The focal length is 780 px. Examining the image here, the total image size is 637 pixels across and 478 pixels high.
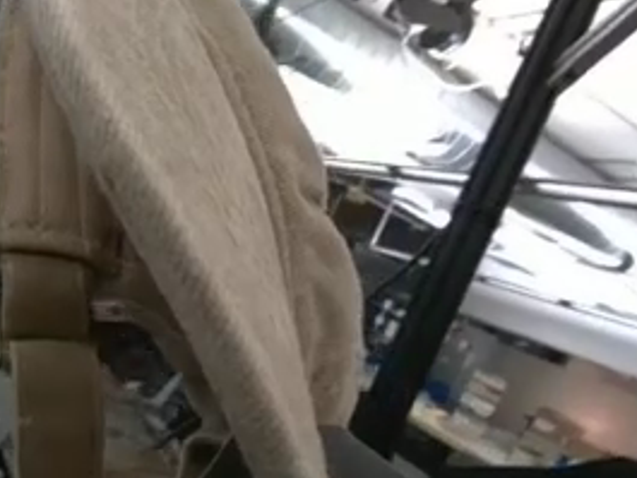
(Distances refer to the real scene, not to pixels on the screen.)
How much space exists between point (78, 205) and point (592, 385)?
583.5 cm

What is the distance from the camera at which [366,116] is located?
5264mm

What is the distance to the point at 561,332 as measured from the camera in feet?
18.513

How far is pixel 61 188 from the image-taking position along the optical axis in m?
0.091

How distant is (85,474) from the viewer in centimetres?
9.9

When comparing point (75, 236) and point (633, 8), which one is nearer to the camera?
point (75, 236)

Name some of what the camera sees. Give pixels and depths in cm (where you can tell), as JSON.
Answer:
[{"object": "back strap", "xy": [51, 402]}, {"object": "hat", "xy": [157, 234], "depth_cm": 7.6}]

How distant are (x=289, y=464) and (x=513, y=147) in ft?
2.323

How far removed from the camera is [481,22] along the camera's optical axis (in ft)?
14.559

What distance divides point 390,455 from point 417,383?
0.071 m

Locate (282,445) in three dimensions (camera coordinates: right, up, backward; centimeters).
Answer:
(-0.4, -2.0, -7.3)

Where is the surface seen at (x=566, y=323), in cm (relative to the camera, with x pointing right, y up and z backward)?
(168.6, -59.8, -564.1)

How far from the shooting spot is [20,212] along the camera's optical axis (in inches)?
3.58

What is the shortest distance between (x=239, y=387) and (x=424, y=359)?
653 mm

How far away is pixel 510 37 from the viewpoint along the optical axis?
14.604 ft

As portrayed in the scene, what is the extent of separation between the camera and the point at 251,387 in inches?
2.92
